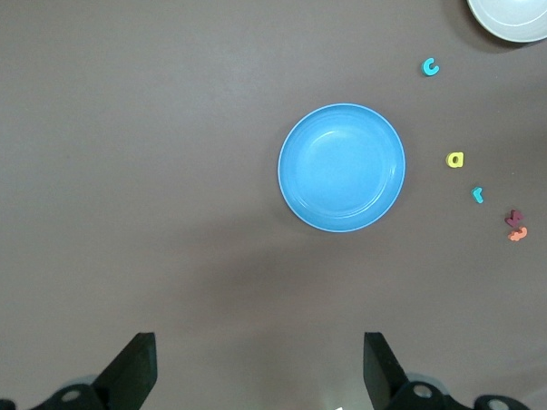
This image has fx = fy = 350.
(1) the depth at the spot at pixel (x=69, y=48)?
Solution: around 505 millimetres
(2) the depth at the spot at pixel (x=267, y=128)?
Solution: around 540 millimetres
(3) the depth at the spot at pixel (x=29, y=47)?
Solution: around 503 millimetres
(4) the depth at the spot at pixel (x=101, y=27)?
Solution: around 501 millimetres
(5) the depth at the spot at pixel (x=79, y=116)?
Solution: around 524 millimetres
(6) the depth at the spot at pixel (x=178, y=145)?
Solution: around 539 millimetres
